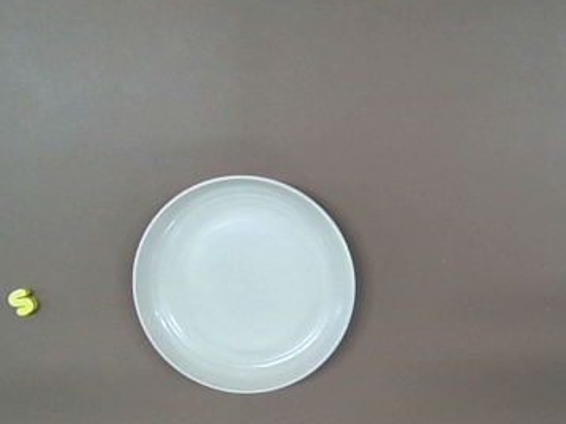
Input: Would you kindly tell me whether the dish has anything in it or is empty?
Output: The dish is empty.
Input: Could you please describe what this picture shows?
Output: A round, pale plate and a small yellow S-shaped piece rest on a plain brownish-grey surface.
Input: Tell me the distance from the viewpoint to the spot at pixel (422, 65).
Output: 539 mm.
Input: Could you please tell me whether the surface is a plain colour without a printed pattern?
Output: Yes, it is plain.
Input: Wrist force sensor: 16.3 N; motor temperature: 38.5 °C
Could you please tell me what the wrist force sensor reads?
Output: The wrist force sensor reads 16.3 N.
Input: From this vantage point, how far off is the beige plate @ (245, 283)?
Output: 567 mm.
